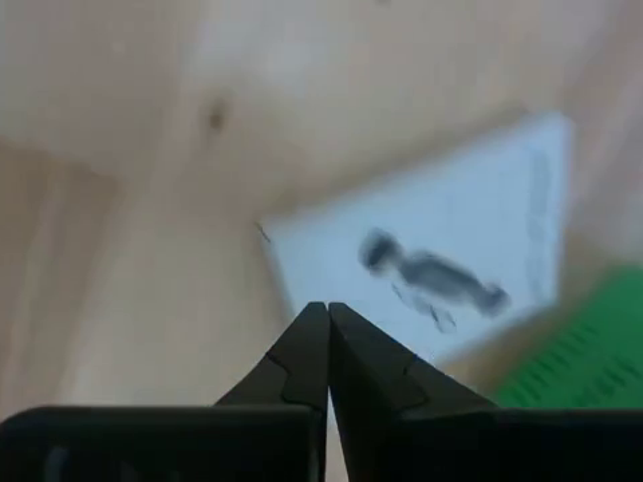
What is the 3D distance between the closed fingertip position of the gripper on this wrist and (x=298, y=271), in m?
0.044

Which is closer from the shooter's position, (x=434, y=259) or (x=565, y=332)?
(x=434, y=259)

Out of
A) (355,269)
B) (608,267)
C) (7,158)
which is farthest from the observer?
(608,267)

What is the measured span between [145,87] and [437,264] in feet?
0.404

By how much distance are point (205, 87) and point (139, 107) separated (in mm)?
18

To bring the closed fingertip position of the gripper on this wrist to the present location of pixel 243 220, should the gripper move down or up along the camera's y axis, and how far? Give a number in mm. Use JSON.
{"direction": "up", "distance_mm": 25}

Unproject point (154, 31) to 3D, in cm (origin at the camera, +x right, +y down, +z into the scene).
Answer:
(-4.2, -5.2, 10.5)

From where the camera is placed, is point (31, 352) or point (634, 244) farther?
point (634, 244)

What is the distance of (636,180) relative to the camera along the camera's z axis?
8.41 inches

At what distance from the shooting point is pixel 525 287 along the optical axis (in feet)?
0.677

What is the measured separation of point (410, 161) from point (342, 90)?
0.122ft

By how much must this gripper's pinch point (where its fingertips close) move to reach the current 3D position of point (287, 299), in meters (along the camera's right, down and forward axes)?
(-0.014, 0.002, 0.046)

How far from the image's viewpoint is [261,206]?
5.39 inches

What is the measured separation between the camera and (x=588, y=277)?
0.756 feet

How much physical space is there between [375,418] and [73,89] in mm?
101

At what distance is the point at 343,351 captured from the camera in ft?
0.275

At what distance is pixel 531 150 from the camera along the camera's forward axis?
175 millimetres

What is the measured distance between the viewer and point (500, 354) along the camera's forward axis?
22.6 cm

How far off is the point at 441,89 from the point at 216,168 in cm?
7.9

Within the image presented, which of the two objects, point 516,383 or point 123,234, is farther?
point 516,383

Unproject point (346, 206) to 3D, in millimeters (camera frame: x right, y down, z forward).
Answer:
(8, -12, 150)

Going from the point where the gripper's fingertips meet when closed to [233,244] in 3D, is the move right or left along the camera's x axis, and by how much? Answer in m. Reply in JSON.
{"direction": "left", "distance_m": 0.030}

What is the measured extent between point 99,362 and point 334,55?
12.0cm

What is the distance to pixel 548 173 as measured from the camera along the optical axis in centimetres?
18.4

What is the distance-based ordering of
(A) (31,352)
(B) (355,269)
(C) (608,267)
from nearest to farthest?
(A) (31,352)
(B) (355,269)
(C) (608,267)

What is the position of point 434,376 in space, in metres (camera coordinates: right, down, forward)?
(0.018, 0.021, 0.070)

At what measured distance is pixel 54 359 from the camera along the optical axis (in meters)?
0.128
